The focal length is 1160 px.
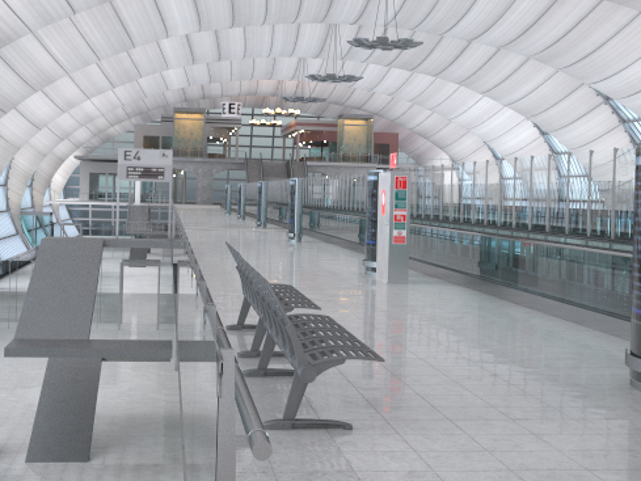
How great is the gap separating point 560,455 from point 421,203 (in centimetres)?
2303

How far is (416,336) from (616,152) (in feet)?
20.2

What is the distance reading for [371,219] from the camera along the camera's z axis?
2066 cm

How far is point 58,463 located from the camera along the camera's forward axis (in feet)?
89.5

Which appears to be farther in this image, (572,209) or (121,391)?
(121,391)

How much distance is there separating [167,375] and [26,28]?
57.0ft

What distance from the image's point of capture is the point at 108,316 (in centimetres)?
5312

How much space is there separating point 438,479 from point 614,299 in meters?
7.25

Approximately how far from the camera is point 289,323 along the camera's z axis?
269 inches

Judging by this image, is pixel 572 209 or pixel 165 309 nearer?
pixel 572 209

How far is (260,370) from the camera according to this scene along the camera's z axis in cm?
900

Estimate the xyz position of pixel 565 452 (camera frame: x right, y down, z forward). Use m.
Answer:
(1.38, 1.19, 6.58)

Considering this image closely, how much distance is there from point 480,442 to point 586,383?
256 centimetres

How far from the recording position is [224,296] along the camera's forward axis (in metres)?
15.8

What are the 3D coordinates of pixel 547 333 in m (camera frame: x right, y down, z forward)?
(2.42, 0.99, 12.42)

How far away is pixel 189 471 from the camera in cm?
497

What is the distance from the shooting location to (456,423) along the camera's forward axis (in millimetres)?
7338

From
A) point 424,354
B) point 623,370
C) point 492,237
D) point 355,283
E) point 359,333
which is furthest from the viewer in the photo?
point 355,283

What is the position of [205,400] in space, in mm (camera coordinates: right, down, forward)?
(-329, 456, 3346)

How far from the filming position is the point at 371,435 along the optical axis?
6.92 m

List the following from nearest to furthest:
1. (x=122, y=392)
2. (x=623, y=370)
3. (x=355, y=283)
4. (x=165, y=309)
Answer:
(x=623, y=370), (x=355, y=283), (x=122, y=392), (x=165, y=309)

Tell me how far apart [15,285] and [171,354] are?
94.1ft

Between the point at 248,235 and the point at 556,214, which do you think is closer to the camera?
the point at 556,214
